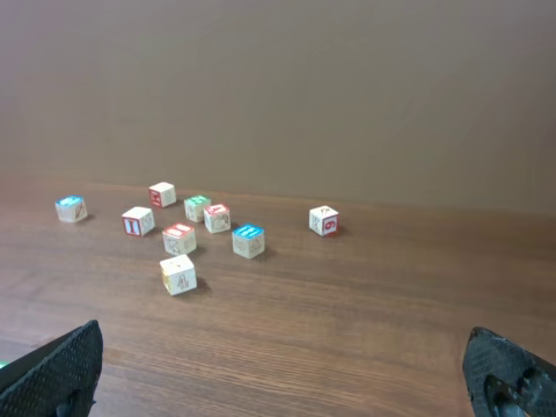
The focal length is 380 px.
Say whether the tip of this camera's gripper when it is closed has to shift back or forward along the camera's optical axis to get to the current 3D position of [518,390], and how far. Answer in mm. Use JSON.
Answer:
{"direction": "back", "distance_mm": 22}

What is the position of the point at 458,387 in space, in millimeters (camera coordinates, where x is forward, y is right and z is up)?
(296, 144, -143)

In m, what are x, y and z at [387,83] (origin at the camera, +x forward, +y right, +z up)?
(0.541, 0.159, 0.181)

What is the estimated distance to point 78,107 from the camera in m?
0.677

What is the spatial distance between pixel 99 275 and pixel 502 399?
458 mm

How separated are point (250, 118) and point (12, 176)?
0.533 m

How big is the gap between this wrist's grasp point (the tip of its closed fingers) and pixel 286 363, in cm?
25.0

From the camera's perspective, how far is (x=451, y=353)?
0.329 m

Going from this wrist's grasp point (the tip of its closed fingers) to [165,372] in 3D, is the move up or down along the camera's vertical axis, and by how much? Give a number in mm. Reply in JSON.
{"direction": "down", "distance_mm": 105}

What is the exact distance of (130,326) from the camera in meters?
0.372

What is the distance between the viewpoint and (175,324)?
372mm

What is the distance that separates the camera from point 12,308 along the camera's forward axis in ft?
1.310

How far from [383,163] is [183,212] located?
1.073 ft

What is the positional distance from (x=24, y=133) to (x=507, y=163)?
0.854 meters

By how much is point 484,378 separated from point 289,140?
1.803 ft

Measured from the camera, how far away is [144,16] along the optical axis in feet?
1.906

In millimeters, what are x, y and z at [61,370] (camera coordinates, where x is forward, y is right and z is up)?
(79, -45, -34)

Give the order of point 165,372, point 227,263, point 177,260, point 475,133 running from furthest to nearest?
point 475,133 → point 227,263 → point 177,260 → point 165,372

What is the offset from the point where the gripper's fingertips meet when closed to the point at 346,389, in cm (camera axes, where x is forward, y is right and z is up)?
(20.4, 5.4, -11.0)

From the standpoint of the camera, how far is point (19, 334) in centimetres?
36.5

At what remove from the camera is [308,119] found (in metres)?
0.591

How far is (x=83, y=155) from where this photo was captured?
71.9cm

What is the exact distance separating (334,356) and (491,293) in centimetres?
20.0

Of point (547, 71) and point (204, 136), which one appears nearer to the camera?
point (547, 71)

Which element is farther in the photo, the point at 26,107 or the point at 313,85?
the point at 26,107

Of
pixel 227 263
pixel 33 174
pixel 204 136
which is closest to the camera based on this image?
pixel 227 263

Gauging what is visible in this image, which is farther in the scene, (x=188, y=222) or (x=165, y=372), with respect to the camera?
(x=188, y=222)
